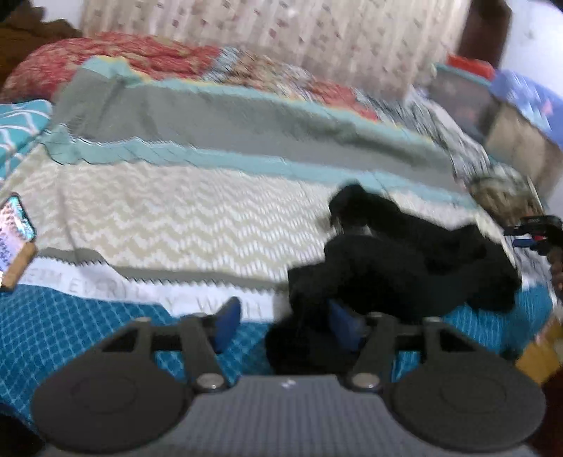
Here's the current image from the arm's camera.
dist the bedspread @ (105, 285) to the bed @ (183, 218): 6 inches.
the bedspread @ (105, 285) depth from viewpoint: 8 inches.
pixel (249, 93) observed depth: 25 inches.
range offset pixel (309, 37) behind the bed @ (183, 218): 27 inches.
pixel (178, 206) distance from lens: 14 inches.
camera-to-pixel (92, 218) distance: 11 inches.
